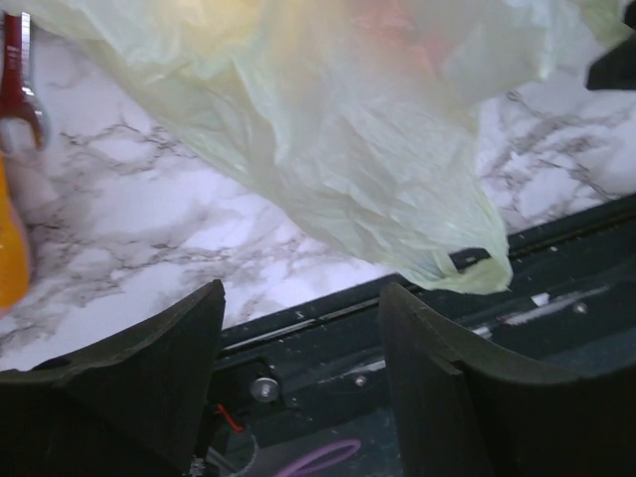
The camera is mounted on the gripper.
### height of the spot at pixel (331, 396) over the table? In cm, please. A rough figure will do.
0

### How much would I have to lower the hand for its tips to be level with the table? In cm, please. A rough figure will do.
21

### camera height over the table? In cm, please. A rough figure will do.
35

